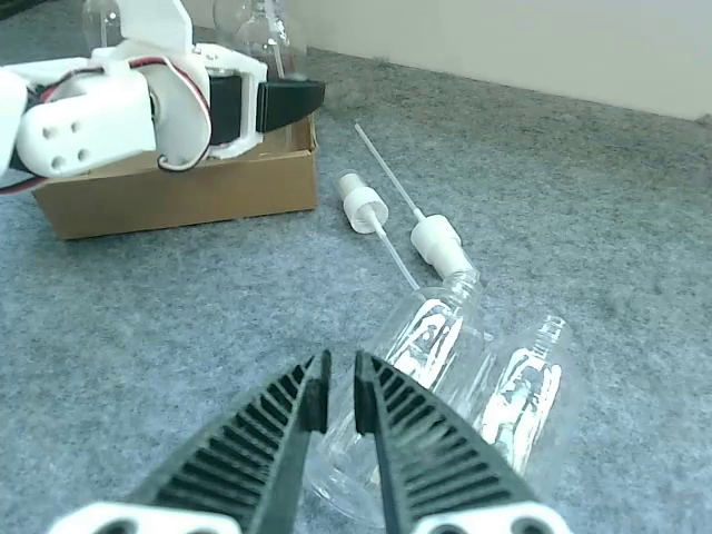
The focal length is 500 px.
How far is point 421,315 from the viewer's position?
0.208m

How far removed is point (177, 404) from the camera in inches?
8.54

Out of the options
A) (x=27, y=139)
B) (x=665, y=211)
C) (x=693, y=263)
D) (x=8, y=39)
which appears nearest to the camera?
(x=27, y=139)

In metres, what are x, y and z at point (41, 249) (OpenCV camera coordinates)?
(-0.188, -0.010, 0.290)

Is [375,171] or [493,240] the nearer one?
[493,240]

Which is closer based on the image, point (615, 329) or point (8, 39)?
point (615, 329)

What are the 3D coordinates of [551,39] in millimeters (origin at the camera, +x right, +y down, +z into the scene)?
(140, -176, 388)

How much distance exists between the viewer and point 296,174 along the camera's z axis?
287 mm

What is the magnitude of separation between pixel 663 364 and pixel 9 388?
0.293 metres

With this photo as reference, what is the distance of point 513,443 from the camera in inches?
6.86

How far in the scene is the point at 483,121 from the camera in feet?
1.248

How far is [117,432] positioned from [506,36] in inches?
15.11

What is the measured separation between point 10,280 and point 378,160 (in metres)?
0.229

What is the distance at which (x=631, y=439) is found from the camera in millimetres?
200

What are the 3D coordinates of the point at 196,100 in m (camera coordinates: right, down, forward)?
(-0.074, -0.072, 0.216)

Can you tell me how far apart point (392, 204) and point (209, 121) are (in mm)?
127

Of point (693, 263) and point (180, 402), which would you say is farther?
point (693, 263)

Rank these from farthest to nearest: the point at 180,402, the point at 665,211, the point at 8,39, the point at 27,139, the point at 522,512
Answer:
the point at 8,39 > the point at 665,211 > the point at 180,402 > the point at 27,139 > the point at 522,512

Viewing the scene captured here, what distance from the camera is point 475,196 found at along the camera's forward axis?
0.317 m

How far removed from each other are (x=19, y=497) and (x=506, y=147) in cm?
33.3

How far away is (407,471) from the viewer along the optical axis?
89mm

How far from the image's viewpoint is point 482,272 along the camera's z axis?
0.883ft

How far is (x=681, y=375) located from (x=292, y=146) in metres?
0.273
